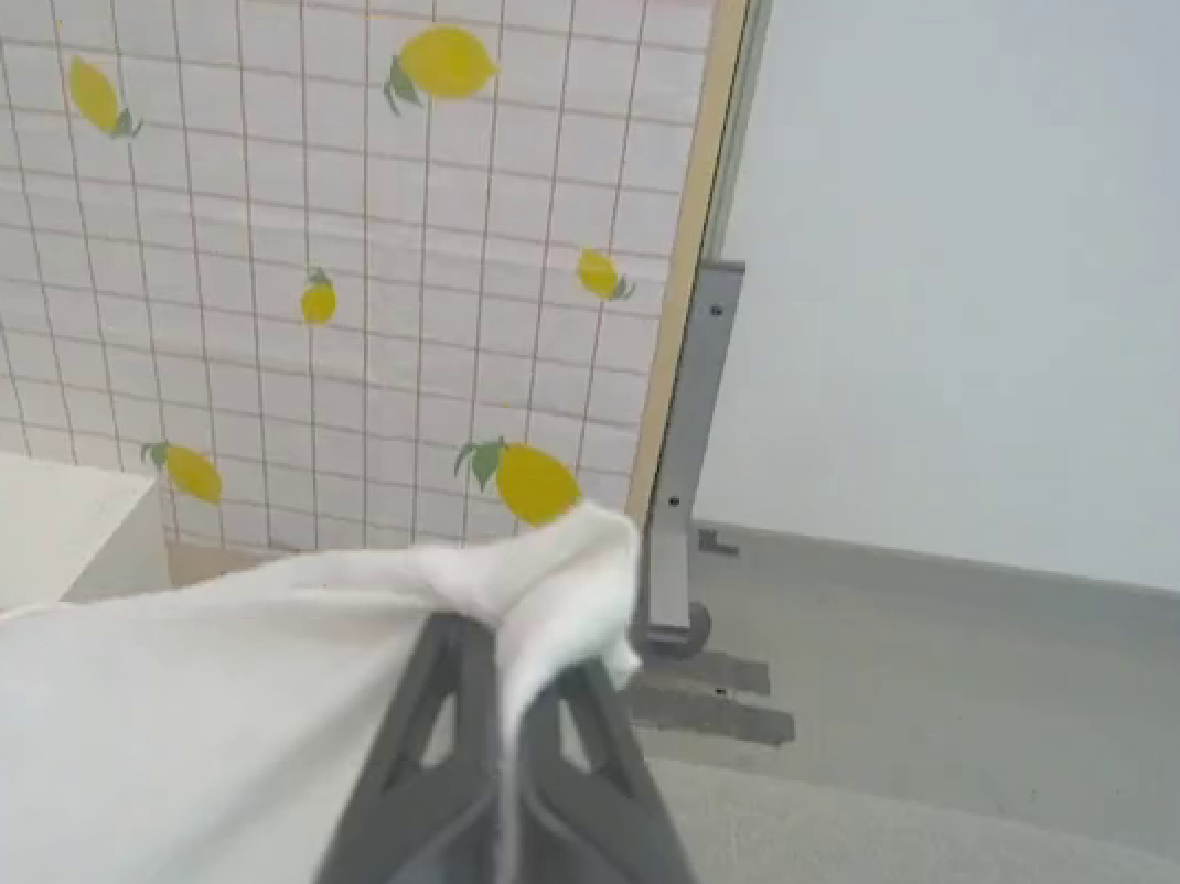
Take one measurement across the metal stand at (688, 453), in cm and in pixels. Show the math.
Real span ≈ 34.3 cm
Edge pixels: (670, 654), (707, 261)
Span in pixels = √((707 - 670)² + (654 - 261)²) = 395 px
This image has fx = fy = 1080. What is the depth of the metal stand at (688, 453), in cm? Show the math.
Distance from the camera = focal length · real span / span in pixels = 1080 · 34.3 / 395 = 93.8 cm
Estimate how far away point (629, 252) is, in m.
0.768
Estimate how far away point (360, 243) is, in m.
0.807
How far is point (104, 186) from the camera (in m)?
0.823
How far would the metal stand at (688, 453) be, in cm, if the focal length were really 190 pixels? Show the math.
Distance from the camera = focal length · real span / span in pixels = 190 · 34.3 / 395 = 16.5 cm
